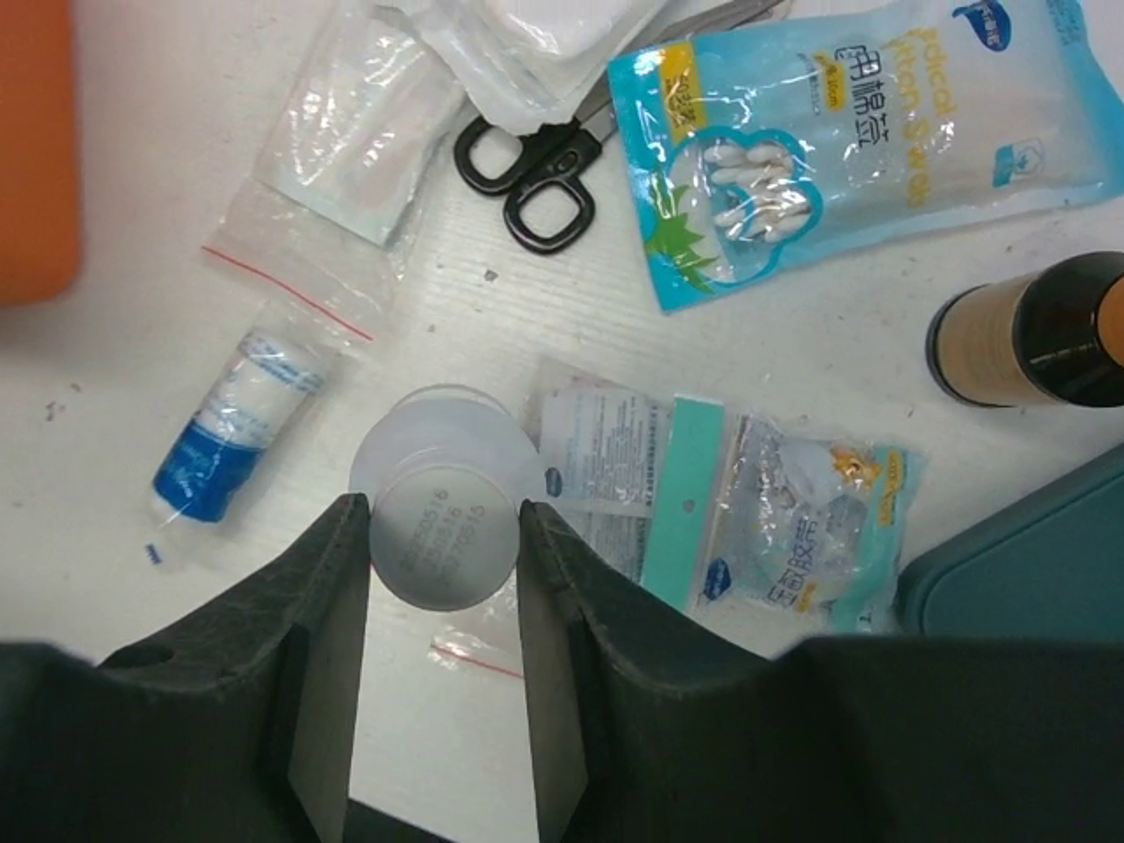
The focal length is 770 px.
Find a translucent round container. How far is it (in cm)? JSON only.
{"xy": [445, 473], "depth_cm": 14.0}
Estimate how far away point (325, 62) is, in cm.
30.5
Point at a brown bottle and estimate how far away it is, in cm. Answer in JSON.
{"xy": [1080, 334], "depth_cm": 20.4}
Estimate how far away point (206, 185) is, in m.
0.320
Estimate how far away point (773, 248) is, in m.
0.278
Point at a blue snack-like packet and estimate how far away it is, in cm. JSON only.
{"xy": [838, 132], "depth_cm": 26.2}
